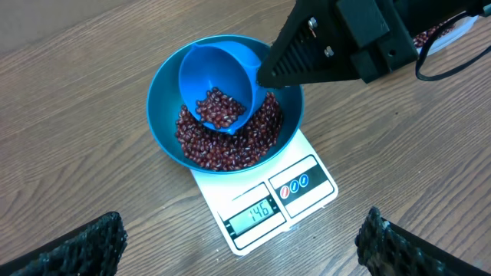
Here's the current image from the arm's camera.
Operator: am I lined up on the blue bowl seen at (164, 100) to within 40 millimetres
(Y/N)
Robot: N
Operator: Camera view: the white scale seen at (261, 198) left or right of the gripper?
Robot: Right
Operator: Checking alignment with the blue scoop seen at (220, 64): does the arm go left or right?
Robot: Left
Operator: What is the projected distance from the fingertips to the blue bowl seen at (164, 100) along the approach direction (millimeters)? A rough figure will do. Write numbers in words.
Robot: Two hundred eleven millimetres
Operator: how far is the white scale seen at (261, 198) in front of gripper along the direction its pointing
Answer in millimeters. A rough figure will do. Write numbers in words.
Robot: One hundred seventy-three millimetres
